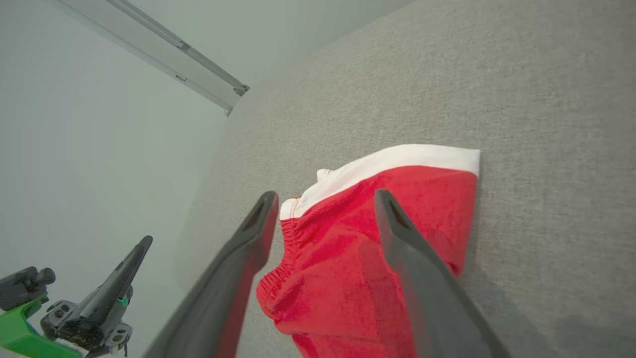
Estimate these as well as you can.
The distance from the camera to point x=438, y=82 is 194 millimeters.
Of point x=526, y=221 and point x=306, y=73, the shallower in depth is point x=526, y=221.
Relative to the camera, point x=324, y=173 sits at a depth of 246 millimeters.
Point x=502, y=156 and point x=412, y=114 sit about 75 millimeters from each other.
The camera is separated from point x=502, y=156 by 146 millimeters.
